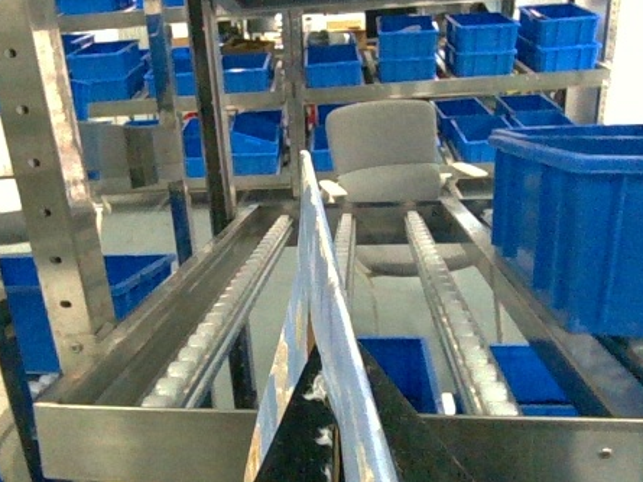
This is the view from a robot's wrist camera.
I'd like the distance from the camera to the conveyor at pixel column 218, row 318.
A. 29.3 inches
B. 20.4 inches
A
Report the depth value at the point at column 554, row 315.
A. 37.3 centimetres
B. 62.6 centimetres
B
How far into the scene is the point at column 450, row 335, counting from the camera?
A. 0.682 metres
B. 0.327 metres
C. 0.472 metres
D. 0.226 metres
A
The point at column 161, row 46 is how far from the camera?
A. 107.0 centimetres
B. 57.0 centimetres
A
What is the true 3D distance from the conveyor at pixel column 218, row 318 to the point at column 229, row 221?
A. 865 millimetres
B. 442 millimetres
B
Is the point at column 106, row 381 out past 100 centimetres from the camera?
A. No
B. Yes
A
